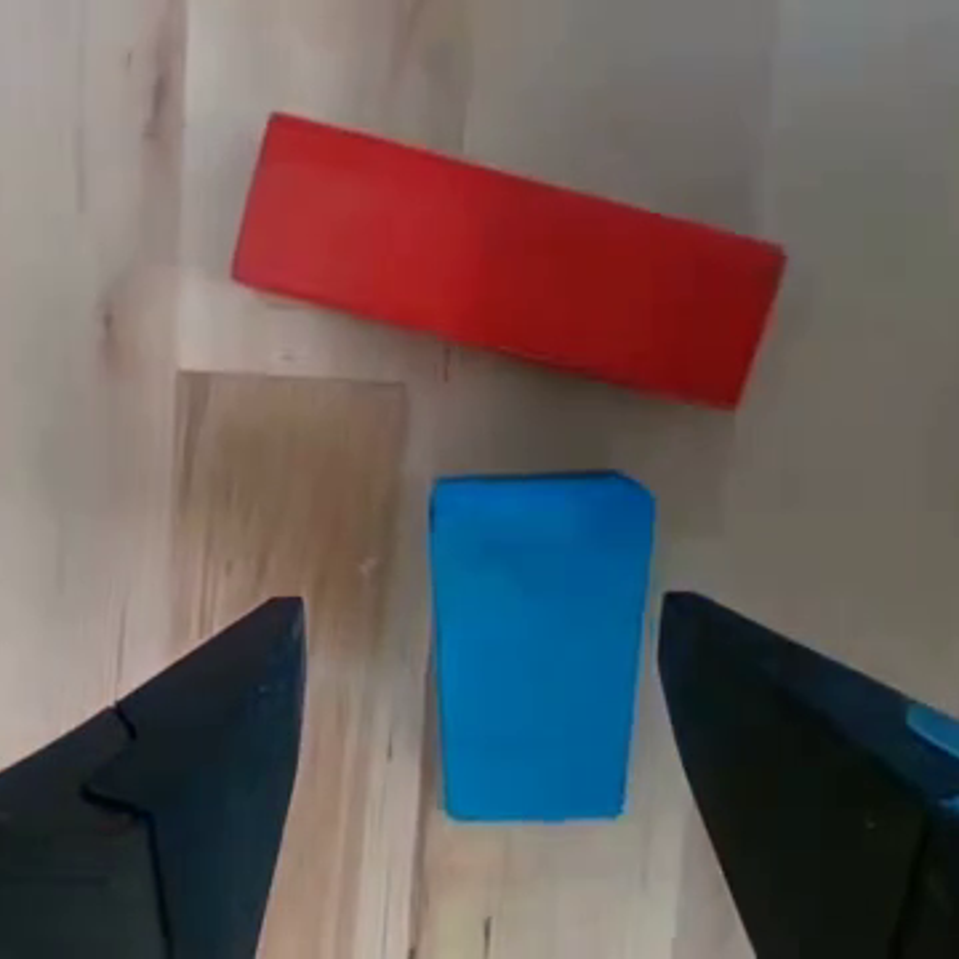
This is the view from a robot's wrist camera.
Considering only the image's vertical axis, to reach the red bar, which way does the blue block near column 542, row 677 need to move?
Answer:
up
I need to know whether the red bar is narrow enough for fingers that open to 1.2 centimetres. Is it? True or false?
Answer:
false
